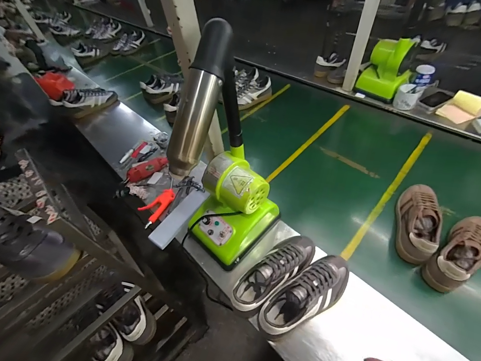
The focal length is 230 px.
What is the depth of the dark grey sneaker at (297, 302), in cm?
53.0
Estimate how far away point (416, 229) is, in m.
0.614
